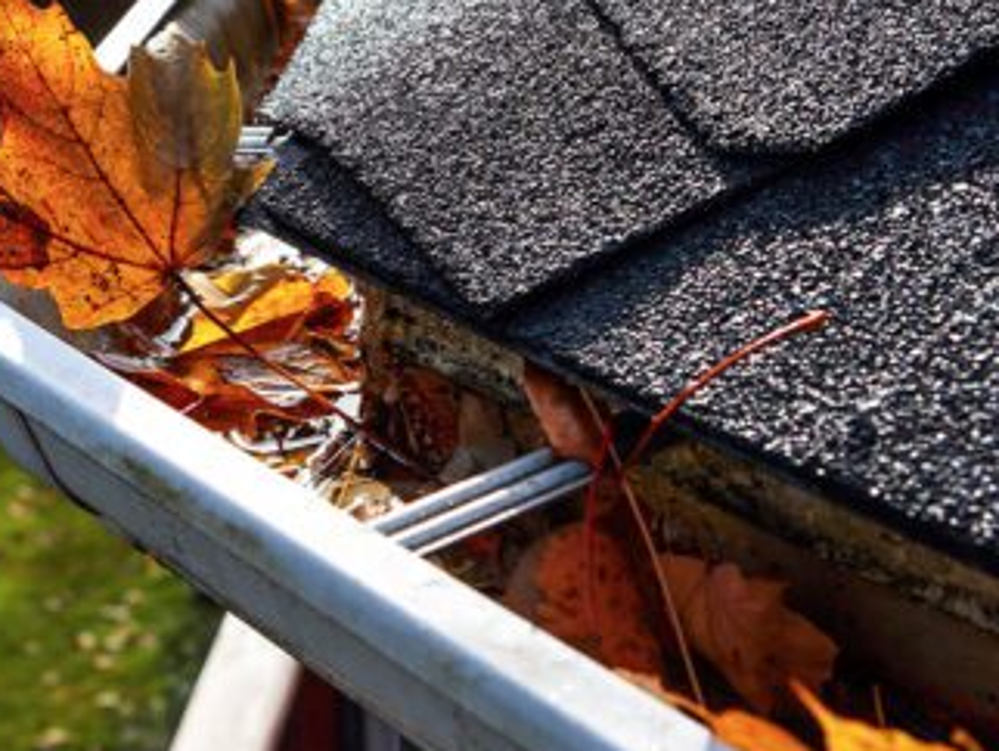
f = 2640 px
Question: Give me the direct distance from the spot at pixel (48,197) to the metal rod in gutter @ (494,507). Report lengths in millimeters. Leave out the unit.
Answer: 290

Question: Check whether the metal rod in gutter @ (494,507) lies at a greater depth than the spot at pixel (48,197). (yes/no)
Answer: No

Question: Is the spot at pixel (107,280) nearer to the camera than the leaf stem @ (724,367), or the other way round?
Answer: leaf stem @ (724,367)

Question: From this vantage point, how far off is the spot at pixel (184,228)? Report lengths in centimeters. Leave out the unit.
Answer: 125.0

